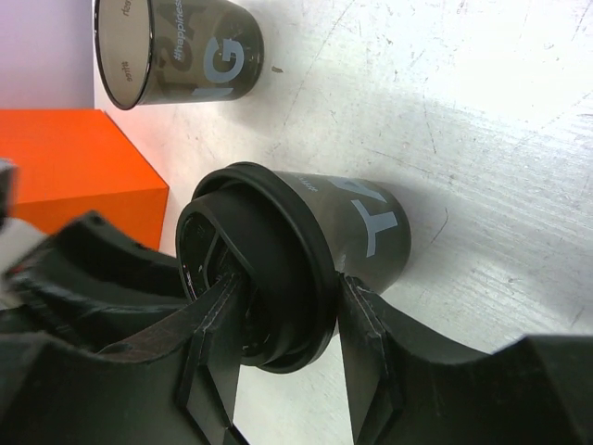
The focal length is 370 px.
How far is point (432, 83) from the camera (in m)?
0.18
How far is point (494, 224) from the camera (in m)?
0.17
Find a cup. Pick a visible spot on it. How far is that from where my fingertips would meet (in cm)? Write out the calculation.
Where the fingertips would meet: at (287, 267), depth ~ 14.9 cm
Cup: at (165, 51), depth ~ 19.9 cm
Ahead = object depth - fingertip depth = 19.9 - 14.9 = 5.0 cm
Right of the fingertips ~ -6.8 cm
Down from the fingertips ~ -11.2 cm
Straight-line distance = sqrt(ahead**2 + right**2 + down**2) = sqrt(5.0**2 + (-6.8)**2 + (-11.2)**2) = 14.0 cm
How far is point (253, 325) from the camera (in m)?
0.14
